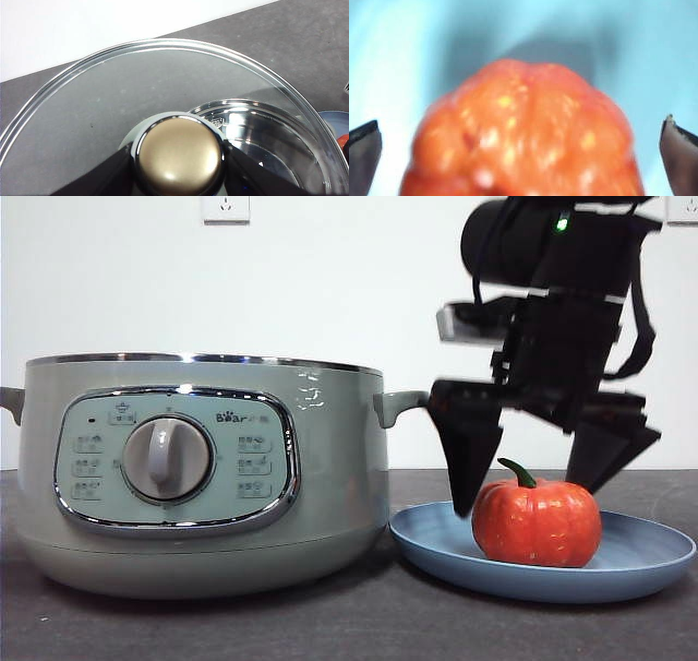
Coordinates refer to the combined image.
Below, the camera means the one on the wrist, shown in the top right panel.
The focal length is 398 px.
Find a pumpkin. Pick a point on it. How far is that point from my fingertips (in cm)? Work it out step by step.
Where the fingertips would meet: pixel (522, 130), depth ~ 13.4 cm
Pumpkin: pixel (530, 170), depth ~ 11.1 cm
Ahead = object depth - fingertip depth = 11.1 - 13.4 = -2.3 cm
Right of the fingertips ~ 0.2 cm
Down from the fingertips ~ 0.7 cm
Distance = sqrt(ahead**2 + right**2 + down**2) = sqrt((-2.3)**2 + 0.2**2 + 0.7**2) = 2.4 cm
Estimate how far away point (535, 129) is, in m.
0.110
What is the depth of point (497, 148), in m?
0.111
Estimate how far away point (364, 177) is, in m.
0.109
